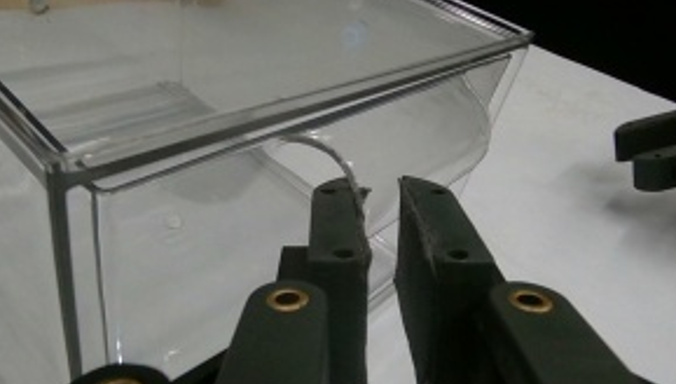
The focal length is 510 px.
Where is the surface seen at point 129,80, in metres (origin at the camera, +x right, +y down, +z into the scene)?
(-0.128, -0.068, 0.308)

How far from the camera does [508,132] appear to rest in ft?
1.263

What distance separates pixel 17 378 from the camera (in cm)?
14.5

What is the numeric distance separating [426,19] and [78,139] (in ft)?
0.593

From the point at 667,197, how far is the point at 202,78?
327 millimetres

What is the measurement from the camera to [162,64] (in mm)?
320

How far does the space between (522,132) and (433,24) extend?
22.9 cm

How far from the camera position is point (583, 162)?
0.374 metres

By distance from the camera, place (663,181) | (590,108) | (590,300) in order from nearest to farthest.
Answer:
(590,300), (663,181), (590,108)

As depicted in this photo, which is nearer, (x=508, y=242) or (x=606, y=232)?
(x=508, y=242)

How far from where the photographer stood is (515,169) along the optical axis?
1.113ft

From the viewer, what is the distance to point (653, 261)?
291 millimetres

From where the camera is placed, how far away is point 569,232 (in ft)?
0.965

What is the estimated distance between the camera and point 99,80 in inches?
11.83

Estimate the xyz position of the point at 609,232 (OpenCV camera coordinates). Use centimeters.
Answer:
(16.1, 2.4, 30.4)

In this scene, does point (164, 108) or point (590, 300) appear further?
point (164, 108)

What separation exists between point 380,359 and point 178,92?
20.8 cm
